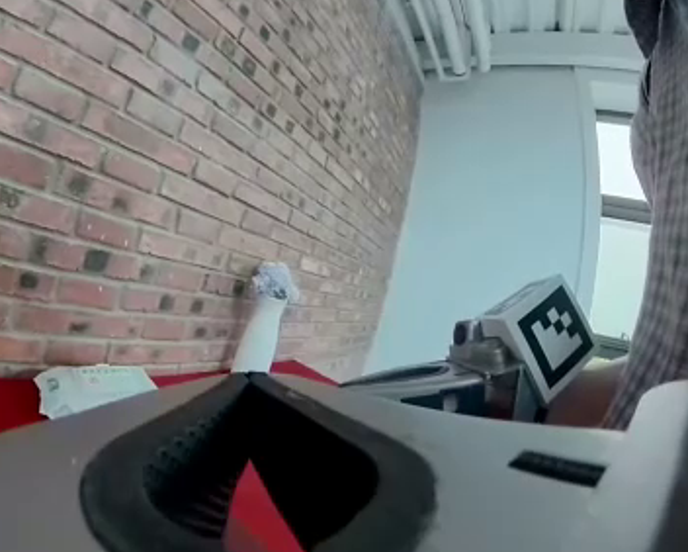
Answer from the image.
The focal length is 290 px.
1. Identify the one closer to the camera: the surface at [384, 251] or the surface at [36, 349].
the surface at [36, 349]
2. Okay, the surface at [20, 280] versus the surface at [321, 267]: which one's closer to the camera?
the surface at [20, 280]
3. Give the depth of the surface at [188, 184] relative to the camera. A rough figure will do.
51 centimetres
4. What depth would a depth sensor at the camera report for the surface at [405, 8]? A rough figure will do.
142 centimetres
5. Report the point-to-point distance between the surface at [384, 251] and the surface at [36, 349]. A rough figure will do.
159 centimetres
6. Length of the straight line joining the surface at [88, 126] and the surface at [405, 8]? A rough figure will do.
194 centimetres
7. Work out how far the surface at [88, 126] is from the camera's viewpoint. A rough figure will do.
30 centimetres
